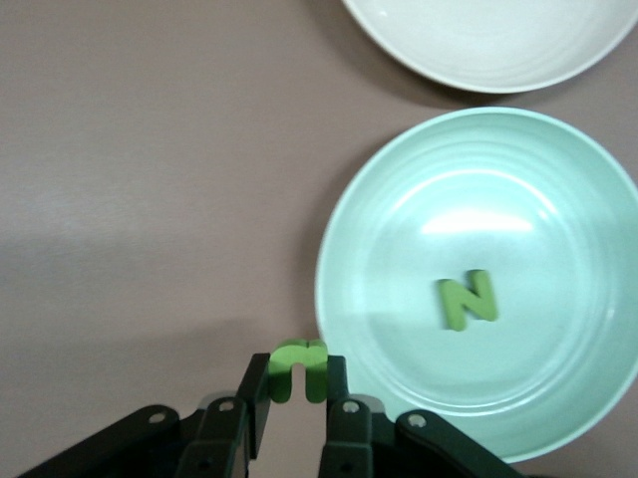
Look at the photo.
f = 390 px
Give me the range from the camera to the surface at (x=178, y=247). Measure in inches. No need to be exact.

Estimated at 9in.

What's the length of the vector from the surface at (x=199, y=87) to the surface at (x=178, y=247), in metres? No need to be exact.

roughly 0.09m

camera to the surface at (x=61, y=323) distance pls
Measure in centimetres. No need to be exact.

That's 22cm.

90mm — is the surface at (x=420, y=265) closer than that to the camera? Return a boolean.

False

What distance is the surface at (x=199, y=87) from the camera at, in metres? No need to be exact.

Roughly 0.22m.

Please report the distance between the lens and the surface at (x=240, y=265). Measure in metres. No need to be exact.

That's 0.22m.

